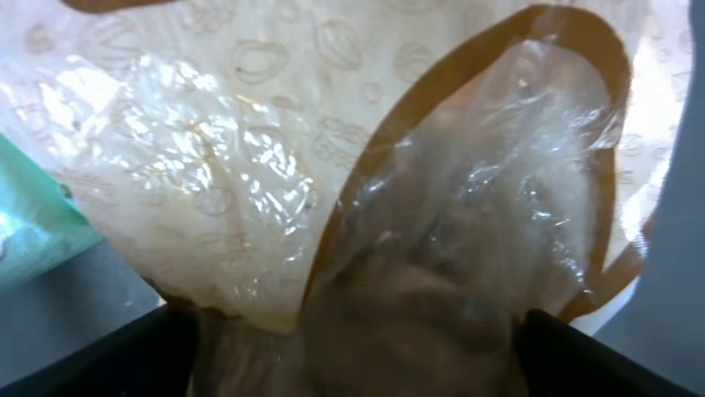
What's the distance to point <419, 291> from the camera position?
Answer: Approximately 8.5 centimeters
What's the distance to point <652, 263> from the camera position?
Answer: Approximately 10.0 centimeters
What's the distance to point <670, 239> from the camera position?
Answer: Approximately 9.8 centimeters
